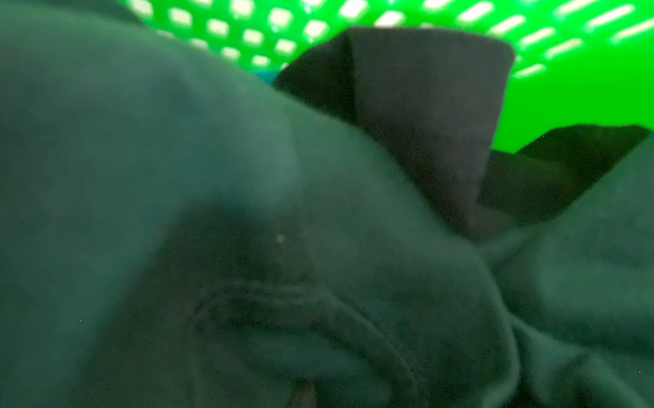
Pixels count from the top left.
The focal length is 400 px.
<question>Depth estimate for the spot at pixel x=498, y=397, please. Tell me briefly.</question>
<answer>Estimated at 7.0 cm.</answer>
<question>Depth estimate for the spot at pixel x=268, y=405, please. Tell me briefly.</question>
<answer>Estimated at 8.0 cm.</answer>
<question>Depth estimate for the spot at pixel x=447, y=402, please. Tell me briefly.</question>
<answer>Estimated at 7.6 cm.</answer>
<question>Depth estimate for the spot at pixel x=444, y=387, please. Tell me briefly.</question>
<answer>Estimated at 7.6 cm.</answer>
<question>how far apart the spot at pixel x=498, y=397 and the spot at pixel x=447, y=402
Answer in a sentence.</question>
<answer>That's roughly 1.0 cm.</answer>
